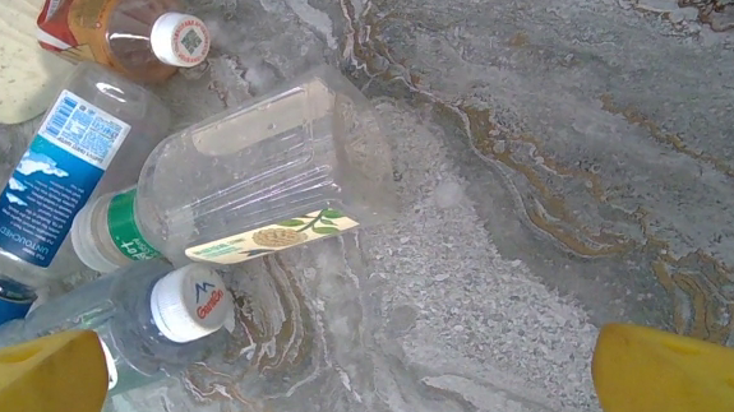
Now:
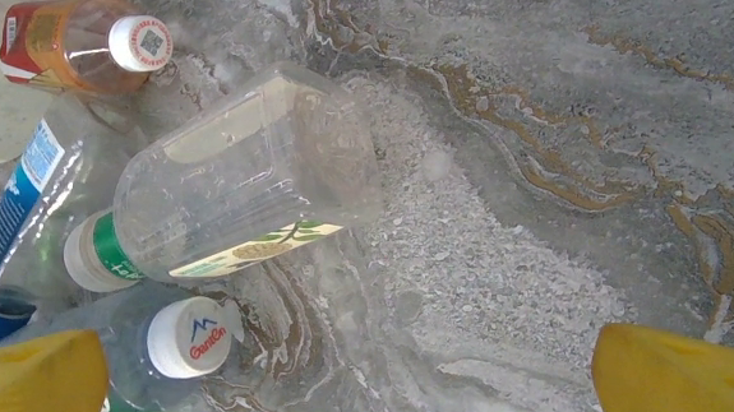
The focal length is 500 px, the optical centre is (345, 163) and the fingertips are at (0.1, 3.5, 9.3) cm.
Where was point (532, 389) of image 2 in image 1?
[509, 410]
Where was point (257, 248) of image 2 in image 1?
[276, 233]
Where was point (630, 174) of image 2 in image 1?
[624, 228]
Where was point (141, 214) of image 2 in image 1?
[168, 190]
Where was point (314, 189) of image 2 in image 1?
[346, 178]
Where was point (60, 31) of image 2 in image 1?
[107, 12]
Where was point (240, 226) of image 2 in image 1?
[269, 207]
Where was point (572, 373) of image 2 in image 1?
[548, 399]
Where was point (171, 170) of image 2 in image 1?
[207, 150]
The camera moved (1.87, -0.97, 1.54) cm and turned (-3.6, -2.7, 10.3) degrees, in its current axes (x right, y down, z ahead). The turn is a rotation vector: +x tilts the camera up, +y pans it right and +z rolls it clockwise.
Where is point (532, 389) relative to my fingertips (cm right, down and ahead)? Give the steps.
Same point in image 1: (509, 410)
Lens distortion: small
With the camera's turn undone = (509, 410) rotated by (3.6, 2.7, -10.3) degrees = (569, 342)
Parallax in y = 342 - 389 = -47 px
Pixels from centre = 342 - 163 = 179 px
Depth = (focal length × move down - pixels from centre × move ahead) / parallax = (500 × (-0.97) - 179 × 1.54) / (-47) = (-485 - 275.66) / (-47) = -760.66 / (-47) = 16.2 cm
Right of the camera = (x - centre x) × depth / focal length = (532 - 345) × 16.2 / 500 = 6.1 cm
Down from the camera = (y - centre y) × depth / focal length = (389 - 163) × 16.2 / 500 = 7.3 cm
Offset = (right, down, depth) - fingertips = (6.1, 7.3, 16.2) - (0.1, 3.5, 9.3) = (6.0, 3.8, 6.9) cm
Would closing now pinch that exact spot? no
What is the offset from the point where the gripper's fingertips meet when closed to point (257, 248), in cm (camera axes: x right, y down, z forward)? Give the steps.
Same point in image 1: (276, 233)
Lens distortion: small
With the camera's turn undone = (276, 233) rotated by (3.6, 2.7, -10.3) degrees = (311, 210)
Parallax in x = 311 - 257 = 54 px
Pixels from centre = 311 - 345 = -34 px
Depth = (focal length × move right - pixels from centre × move ahead) / parallax = (500 × 1.87 - (-34) × 1.54) / 54 = (935 - (-52.36)) / 54 = 987.36 / 54 = 18.3 cm
Right of the camera = (x - centre x) × depth / focal length = (257 - 345) × 18.3 / 500 = -3.2 cm
Down from the camera = (y - centre y) × depth / focal length = (248 - 163) × 18.3 / 500 = 3.1 cm
Offset = (right, down, depth) - fingertips = (-3.2, 3.1, 18.3) - (0.1, 3.5, 9.3) = (-3.3, -0.4, 9.0) cm
Would closing now pinch that exact spot? no
